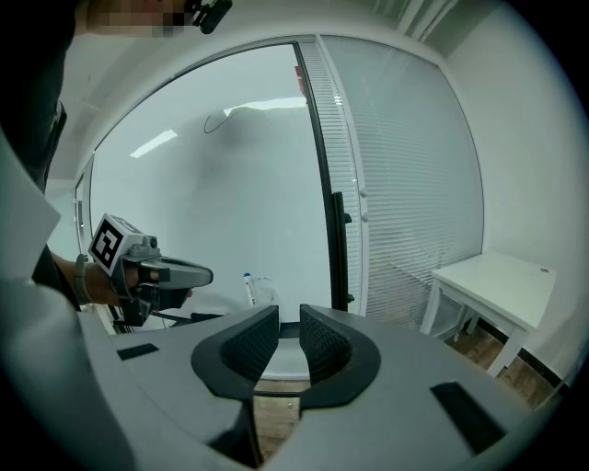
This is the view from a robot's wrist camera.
range to the marker at pixel (248, 288) - 31.7 cm
depth of the surface at (384, 156) - 56.0 cm
farther-by the surface at (386, 214) vs the surface at (266, 111) - 32.0 cm
proximity winner the surface at (410, 218) vs the surface at (335, 270) - the surface at (335, 270)
depth at the surface at (317, 209) - 30.5 cm
est. distance the marker at pixel (248, 288) to the surface at (266, 111) - 44.5 cm
